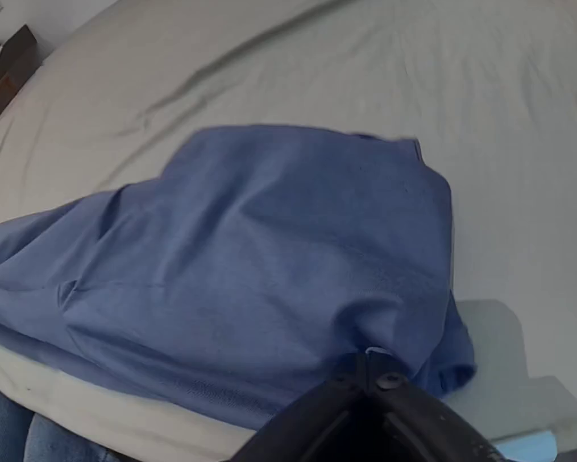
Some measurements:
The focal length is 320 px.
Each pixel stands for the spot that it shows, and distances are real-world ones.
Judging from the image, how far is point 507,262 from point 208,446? roughly 19.0 centimetres
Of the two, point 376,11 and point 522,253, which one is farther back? point 376,11
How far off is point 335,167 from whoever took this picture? roughly 14.6 centimetres
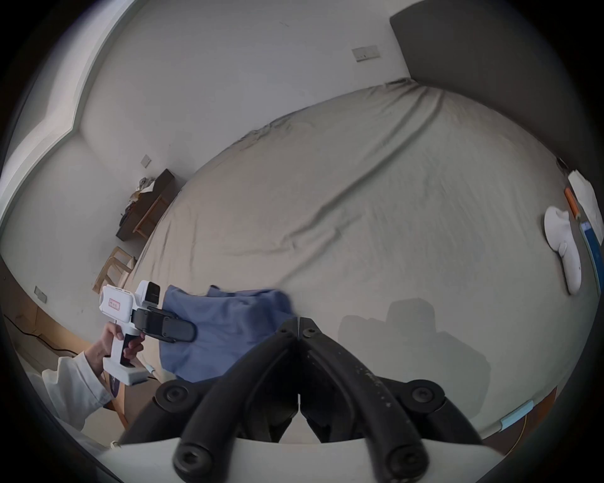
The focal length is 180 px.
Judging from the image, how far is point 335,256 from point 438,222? roughly 16.2 centimetres
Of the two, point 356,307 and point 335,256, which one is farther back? point 335,256
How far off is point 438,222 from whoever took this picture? roughly 20.7 centimetres
